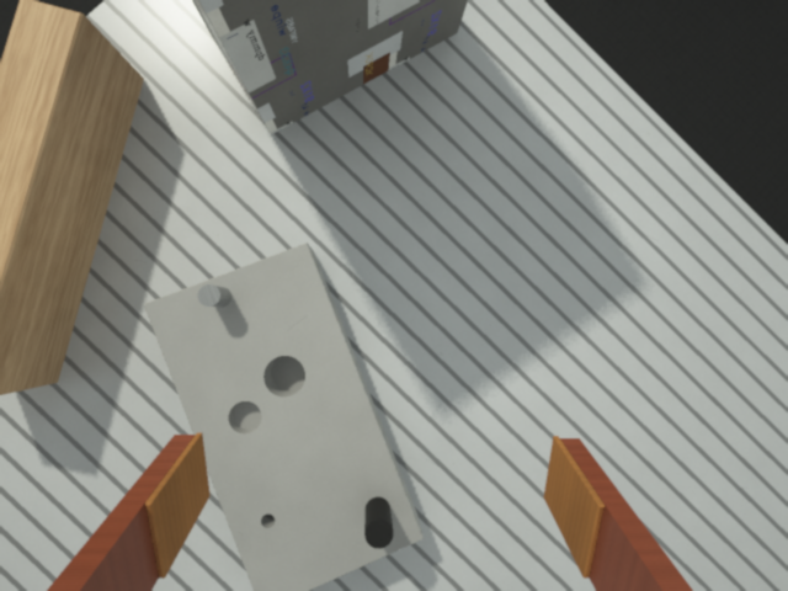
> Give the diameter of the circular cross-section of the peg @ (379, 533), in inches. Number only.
0.5
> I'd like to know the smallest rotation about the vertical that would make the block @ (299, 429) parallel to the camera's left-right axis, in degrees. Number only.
68
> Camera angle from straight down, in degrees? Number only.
5
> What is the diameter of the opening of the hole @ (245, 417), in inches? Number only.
0.7
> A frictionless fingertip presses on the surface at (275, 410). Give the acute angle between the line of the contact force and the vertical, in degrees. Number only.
0
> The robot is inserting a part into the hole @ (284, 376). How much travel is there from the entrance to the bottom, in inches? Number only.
0.6
